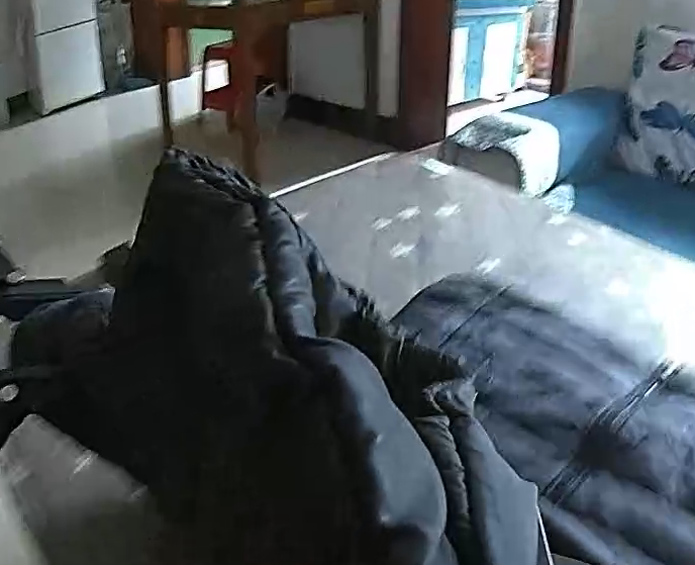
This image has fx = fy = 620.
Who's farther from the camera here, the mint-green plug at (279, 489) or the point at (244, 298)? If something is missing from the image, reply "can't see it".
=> can't see it
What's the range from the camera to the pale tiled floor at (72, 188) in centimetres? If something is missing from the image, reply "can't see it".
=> Roughly 271.7 centimetres
